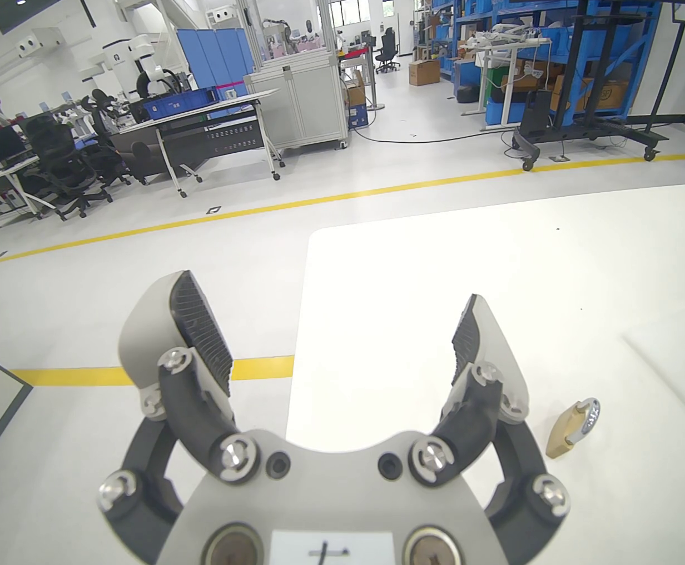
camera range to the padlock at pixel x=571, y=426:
0.7 feet
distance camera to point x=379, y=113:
12.1 feet
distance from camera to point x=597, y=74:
5.9 feet
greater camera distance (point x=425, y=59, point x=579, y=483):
point x=425, y=59
